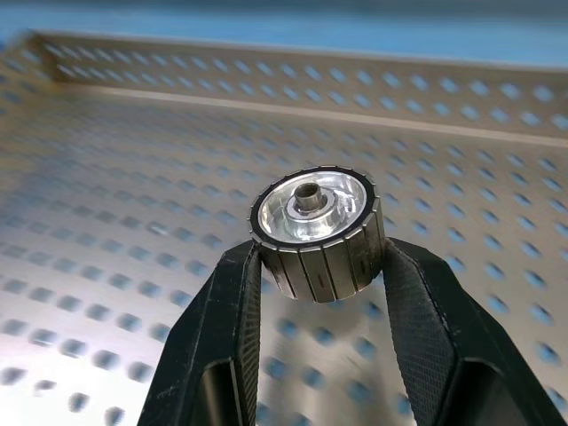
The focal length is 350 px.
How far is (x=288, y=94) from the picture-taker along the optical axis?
0.23 m

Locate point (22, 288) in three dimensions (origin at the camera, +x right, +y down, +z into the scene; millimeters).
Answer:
(-118, 34, 159)

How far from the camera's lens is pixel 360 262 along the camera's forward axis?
0.298ft

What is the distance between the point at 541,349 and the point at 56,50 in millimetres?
343

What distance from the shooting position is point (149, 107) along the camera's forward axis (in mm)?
251

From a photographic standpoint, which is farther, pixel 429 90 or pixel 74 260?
pixel 429 90

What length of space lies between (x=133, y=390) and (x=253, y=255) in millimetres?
80

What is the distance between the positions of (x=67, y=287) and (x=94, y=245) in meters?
0.02

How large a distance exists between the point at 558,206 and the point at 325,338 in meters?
0.13

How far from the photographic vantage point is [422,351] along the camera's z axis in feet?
0.23

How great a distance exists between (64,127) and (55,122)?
11 millimetres

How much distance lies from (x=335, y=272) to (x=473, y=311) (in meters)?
0.03

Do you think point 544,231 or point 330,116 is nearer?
point 544,231

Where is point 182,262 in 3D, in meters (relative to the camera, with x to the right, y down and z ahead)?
(-0.045, 0.022, 0.161)

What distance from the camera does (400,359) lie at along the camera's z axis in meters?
0.08

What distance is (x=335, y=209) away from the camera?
9.2 cm

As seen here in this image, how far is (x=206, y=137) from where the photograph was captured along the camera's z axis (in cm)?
22.3

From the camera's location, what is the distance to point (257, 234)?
9.5 centimetres

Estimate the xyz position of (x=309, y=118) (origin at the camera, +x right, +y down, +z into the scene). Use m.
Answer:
(0.019, -0.062, 0.225)

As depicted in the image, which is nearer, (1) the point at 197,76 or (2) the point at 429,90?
(2) the point at 429,90

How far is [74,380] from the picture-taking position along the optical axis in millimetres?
130

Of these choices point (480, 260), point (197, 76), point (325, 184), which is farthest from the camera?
point (197, 76)

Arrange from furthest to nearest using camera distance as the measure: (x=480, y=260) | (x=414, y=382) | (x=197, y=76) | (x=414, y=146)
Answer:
(x=197, y=76), (x=414, y=146), (x=480, y=260), (x=414, y=382)
